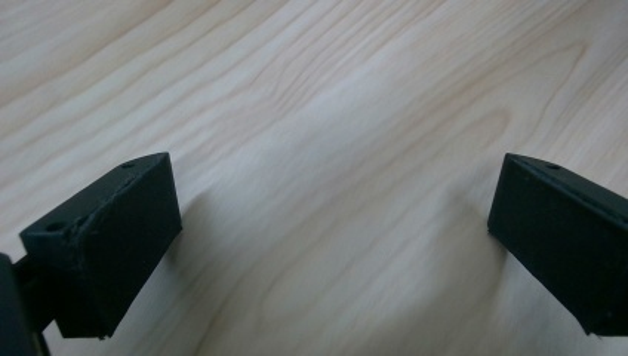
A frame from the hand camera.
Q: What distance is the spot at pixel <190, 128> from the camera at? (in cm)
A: approx. 10.8 cm
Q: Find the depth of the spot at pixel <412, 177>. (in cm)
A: approx. 10.3 cm
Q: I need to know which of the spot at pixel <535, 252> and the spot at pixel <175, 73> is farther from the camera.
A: the spot at pixel <175, 73>
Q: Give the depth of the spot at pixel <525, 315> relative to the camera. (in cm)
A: approx. 8.9 cm
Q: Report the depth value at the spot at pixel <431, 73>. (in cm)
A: approx. 11.8 cm
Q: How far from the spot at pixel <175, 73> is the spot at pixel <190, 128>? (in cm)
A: approx. 2.4 cm
